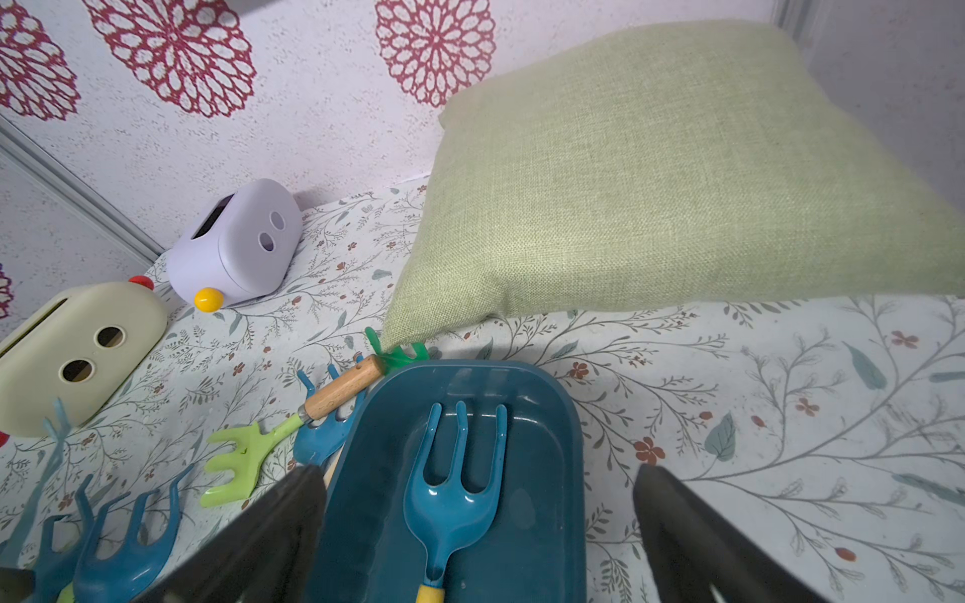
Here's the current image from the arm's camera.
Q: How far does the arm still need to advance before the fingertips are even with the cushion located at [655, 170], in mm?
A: The forward distance from the fingertips along the gripper's pointing direction to the cushion is 194 mm.
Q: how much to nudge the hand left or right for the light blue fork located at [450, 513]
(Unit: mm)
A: Measured sideways from the fingers, the position of the light blue fork located at [450, 513] is 21 mm left.
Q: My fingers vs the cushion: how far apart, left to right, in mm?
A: Seen from the wrist camera, the cushion is offset from the fingertips by 125 mm right.
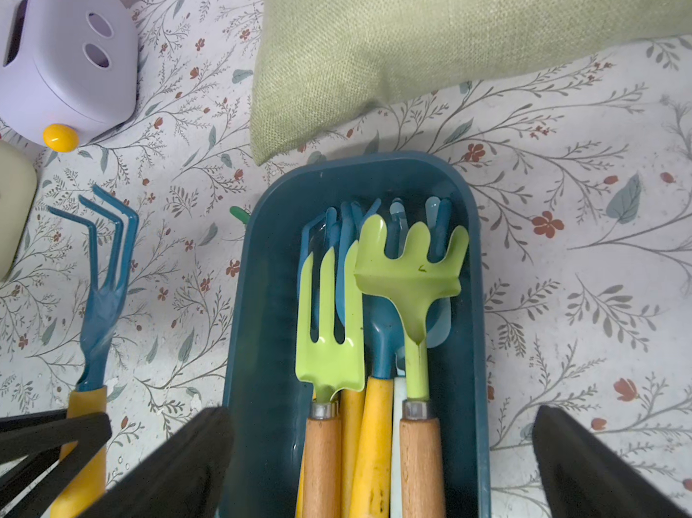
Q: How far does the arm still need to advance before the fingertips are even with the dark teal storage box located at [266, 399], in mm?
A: The forward distance from the fingertips along the gripper's pointing direction to the dark teal storage box is 103 mm.
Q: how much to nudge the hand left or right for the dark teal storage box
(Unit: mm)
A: Measured sideways from the fingers, the position of the dark teal storage box is 86 mm left.
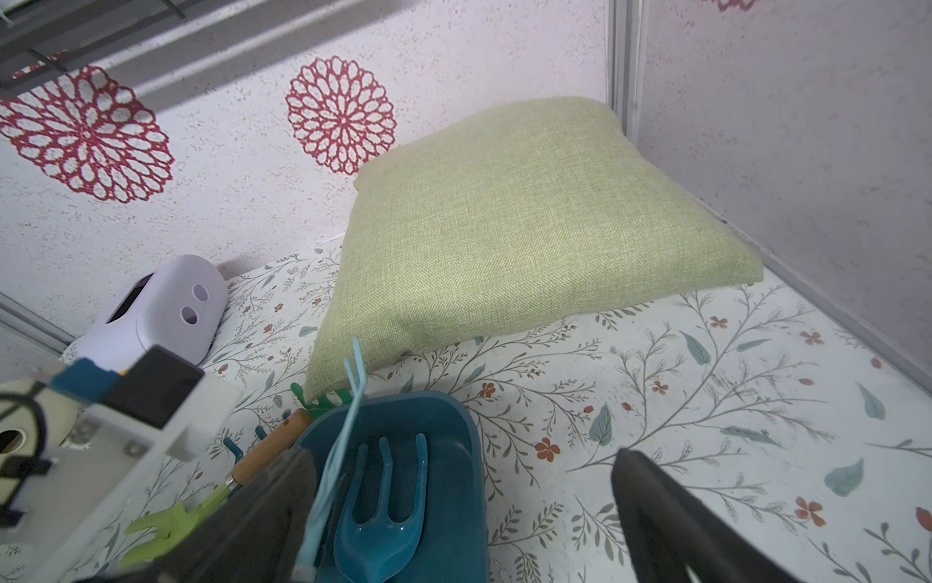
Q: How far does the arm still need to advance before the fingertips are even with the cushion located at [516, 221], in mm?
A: The forward distance from the fingertips along the gripper's pointing direction to the cushion is 228 mm.
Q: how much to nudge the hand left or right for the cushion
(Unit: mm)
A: Measured sideways from the fingers, the position of the cushion is 47 mm right.
